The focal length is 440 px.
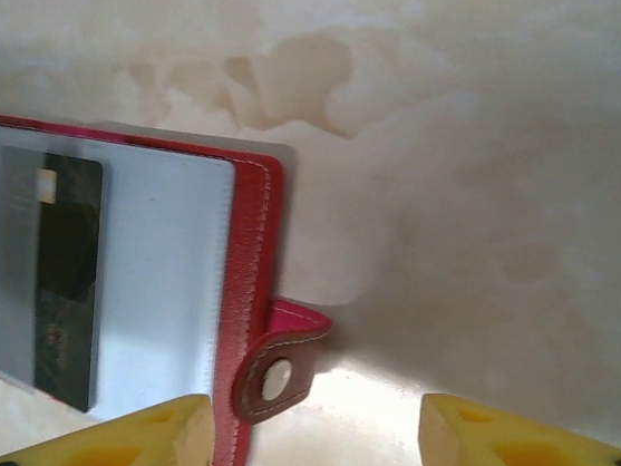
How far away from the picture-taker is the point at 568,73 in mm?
99

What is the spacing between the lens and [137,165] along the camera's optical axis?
0.14 m

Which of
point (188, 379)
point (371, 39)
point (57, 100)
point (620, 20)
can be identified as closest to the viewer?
point (620, 20)

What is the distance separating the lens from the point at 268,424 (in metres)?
0.14

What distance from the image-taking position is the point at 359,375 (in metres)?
0.12

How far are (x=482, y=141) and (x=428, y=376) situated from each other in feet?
0.20

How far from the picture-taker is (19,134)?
155mm

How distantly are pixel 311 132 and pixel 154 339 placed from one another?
0.08m

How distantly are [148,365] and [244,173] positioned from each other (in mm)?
72

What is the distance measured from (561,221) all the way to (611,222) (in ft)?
0.03

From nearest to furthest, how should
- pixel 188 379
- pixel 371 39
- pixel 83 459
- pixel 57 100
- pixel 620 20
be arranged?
1. pixel 83 459
2. pixel 620 20
3. pixel 371 39
4. pixel 188 379
5. pixel 57 100

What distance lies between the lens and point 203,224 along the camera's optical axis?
131 millimetres

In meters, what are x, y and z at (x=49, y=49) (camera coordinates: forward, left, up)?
(0.159, 0.094, 0.066)

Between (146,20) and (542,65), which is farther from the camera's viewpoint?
(146,20)

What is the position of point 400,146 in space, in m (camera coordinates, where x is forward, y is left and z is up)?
(0.114, -0.023, 0.022)

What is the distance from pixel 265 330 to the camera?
5.13 inches

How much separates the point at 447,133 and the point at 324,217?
0.128ft

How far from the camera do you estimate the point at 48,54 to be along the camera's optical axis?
16.0cm

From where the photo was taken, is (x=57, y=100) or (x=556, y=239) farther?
(x=57, y=100)

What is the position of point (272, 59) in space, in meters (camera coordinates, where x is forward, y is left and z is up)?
(0.126, 0.011, 0.049)

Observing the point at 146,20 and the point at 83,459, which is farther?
the point at 146,20

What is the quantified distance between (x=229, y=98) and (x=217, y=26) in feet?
0.07

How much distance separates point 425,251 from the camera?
11.4 cm
